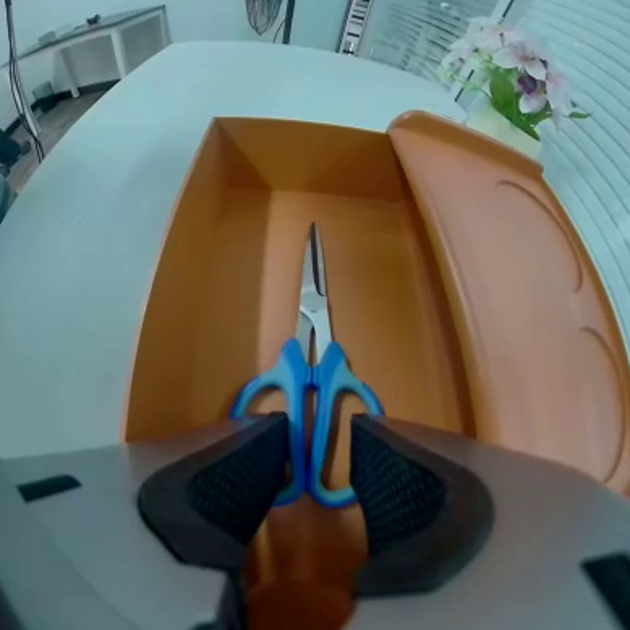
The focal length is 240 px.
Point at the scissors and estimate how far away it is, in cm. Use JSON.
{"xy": [295, 376], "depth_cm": 12.5}
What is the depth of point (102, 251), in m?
0.134
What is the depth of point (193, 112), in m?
0.220
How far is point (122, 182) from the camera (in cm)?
16.1
